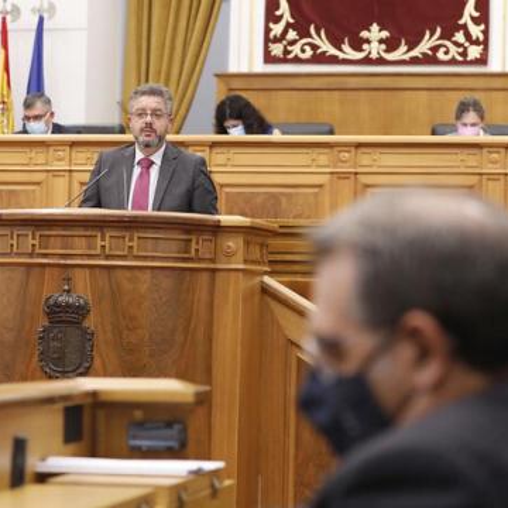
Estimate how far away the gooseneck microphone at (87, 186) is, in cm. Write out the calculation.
Edge pixels: (66, 207), (106, 169)
True size across the line of sight ≈ 23.1 cm
Apparent size = √((106 − 66)² + (207 − 169)²) = 55 px
Focal length ≈ 1560 px
Distance = focal length × true size ÷ apparent size = 1560 × 23.1 ÷ 55 = 655.2 cm
